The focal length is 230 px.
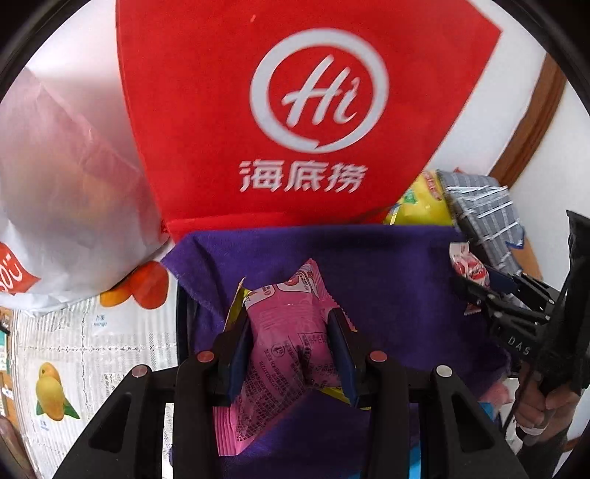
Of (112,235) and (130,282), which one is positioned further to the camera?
(130,282)

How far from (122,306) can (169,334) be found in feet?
0.191

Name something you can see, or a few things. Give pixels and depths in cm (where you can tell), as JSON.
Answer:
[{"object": "pink snack packet", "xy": [287, 338], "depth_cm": 9.4}, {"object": "purple towel", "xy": [387, 280], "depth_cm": 22.3}, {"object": "red paper bag", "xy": [295, 111], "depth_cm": 11.3}, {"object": "white plastic bag", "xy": [62, 206]}, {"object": "fruit-print tablecloth", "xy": [92, 350]}]

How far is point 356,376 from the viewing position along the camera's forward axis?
67 mm

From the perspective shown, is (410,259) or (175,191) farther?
(410,259)

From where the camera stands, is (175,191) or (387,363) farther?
(175,191)

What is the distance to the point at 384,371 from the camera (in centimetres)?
6.6

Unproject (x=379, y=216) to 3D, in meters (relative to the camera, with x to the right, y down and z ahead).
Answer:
(0.091, -0.041, 0.219)

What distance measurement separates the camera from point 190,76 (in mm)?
79

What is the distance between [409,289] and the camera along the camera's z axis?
0.221 meters

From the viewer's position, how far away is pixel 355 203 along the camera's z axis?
0.634ft

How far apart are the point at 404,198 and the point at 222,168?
0.209 meters

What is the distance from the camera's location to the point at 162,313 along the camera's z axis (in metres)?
0.174

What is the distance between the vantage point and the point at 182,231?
17.6 centimetres

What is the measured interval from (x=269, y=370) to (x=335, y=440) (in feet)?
0.387

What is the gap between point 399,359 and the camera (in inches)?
7.10

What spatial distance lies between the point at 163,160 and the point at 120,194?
6.2cm

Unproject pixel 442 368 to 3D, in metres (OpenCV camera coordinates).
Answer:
(0.056, 0.041, 0.062)
